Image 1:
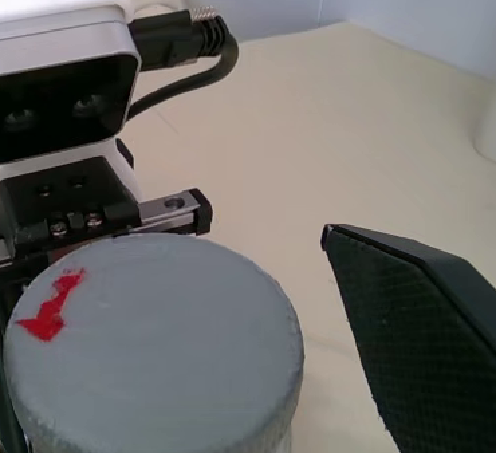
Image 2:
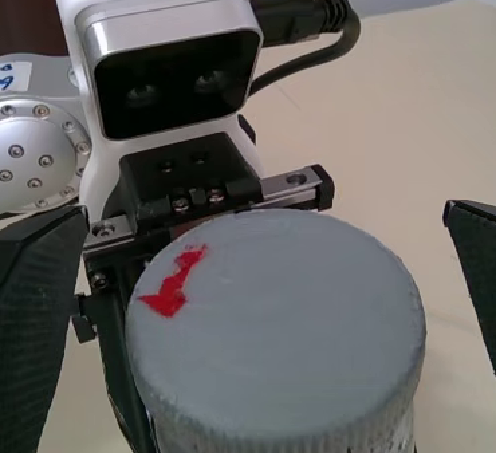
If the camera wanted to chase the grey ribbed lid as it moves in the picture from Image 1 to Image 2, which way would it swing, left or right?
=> right
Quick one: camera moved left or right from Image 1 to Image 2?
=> left
